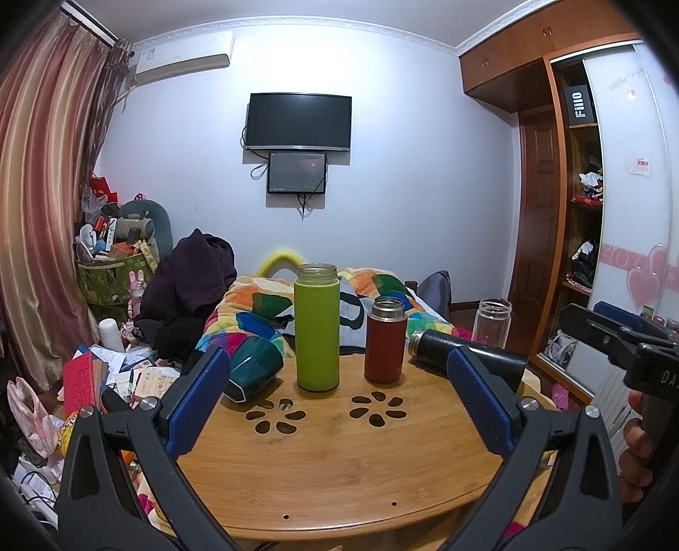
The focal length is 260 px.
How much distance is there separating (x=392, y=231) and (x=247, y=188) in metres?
1.123

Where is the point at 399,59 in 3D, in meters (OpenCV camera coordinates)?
(0.495, -1.790, 1.577)

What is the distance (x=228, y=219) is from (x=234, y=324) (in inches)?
47.68

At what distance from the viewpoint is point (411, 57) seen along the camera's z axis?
1.583m

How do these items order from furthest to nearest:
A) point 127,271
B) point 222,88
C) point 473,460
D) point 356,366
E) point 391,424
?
1. point 222,88
2. point 127,271
3. point 356,366
4. point 391,424
5. point 473,460

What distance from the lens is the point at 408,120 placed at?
1.743m

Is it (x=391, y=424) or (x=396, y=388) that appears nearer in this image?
(x=391, y=424)

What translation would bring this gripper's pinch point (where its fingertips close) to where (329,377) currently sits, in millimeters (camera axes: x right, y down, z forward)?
(-15, 113, 221)

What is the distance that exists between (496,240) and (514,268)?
0.366m

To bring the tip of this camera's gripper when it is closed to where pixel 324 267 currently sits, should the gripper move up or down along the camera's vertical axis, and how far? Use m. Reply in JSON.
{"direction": "up", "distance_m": 0.044}

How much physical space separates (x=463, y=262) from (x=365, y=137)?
136.2cm

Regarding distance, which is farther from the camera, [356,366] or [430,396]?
[356,366]

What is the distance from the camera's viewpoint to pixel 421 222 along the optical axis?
1.985m

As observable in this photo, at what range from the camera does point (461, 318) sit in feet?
6.863

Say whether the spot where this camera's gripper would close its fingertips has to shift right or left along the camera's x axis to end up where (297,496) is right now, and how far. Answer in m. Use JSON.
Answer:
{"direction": "left", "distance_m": 0.039}

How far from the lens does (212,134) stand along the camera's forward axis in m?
1.518

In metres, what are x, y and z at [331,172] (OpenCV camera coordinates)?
(-0.059, -0.726, 1.762)

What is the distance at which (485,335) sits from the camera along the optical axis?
1.267 feet

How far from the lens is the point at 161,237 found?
1.511 meters

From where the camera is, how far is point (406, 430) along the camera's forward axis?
10.52 inches

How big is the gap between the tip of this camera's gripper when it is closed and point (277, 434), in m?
0.214

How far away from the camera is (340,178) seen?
5.851ft

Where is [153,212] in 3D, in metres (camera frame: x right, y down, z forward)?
(-1.327, -0.438, 1.472)

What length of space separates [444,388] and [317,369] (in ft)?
0.647

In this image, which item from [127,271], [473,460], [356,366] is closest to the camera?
[473,460]

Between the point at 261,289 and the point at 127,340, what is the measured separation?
611 millimetres

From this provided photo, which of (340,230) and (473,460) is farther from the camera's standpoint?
(340,230)
